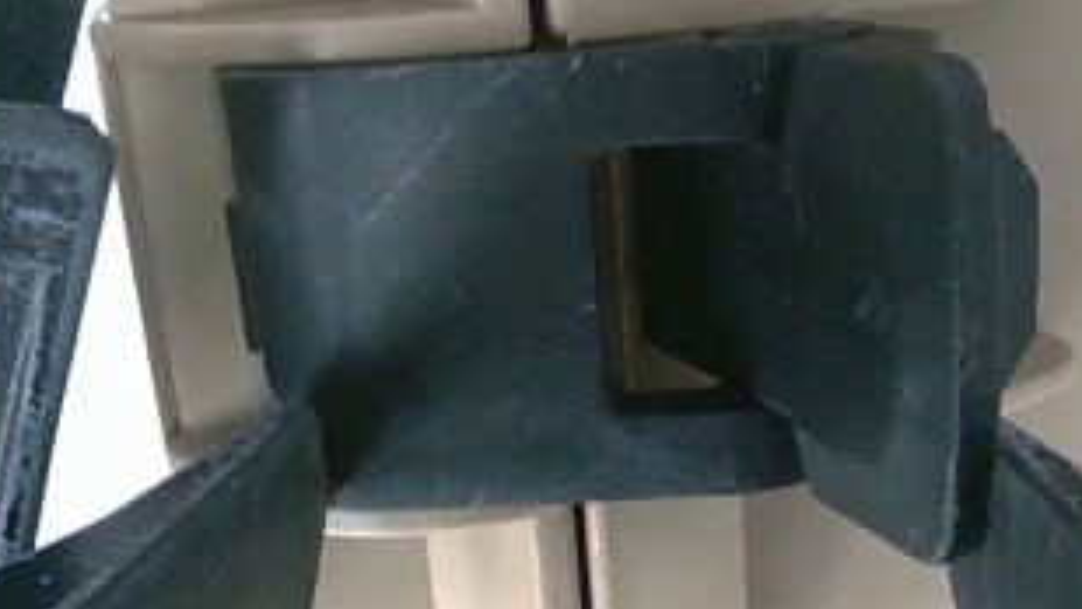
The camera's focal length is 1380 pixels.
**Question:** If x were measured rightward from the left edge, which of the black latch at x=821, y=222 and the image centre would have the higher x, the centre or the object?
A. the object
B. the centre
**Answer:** A. the object

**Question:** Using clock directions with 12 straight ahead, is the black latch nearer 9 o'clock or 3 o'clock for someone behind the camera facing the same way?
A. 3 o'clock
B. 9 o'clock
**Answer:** A. 3 o'clock

